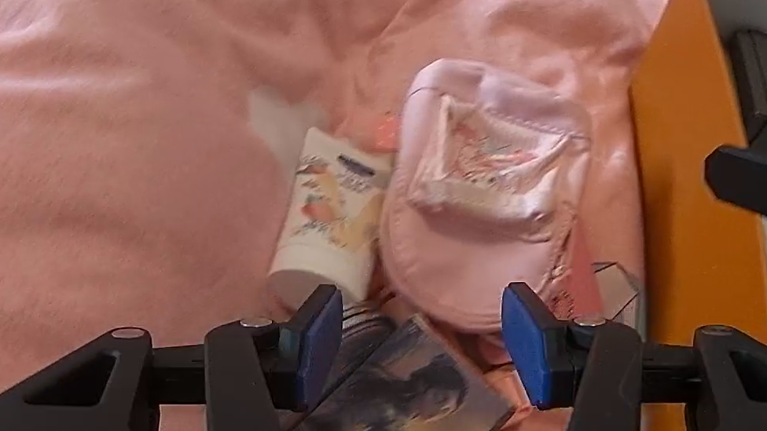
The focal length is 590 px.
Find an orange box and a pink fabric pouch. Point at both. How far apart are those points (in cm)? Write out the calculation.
Orange box: at (686, 136), depth: about 27.1 cm
Pink fabric pouch: at (486, 184), depth: about 25.1 cm
Gap across the image: about 10.5 cm
Depth gap = 27.1 - 25.1 = 2.0 cm
Straight-line distance = sqrt(gap across the image^2 + depth gap^2) = sqrt(10.5^2 + 2.0^2) = 10.7 cm
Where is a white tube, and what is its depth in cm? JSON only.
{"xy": [333, 220], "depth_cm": 25.2}
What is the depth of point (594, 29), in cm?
36.4
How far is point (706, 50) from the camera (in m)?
0.256
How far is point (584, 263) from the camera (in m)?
0.281
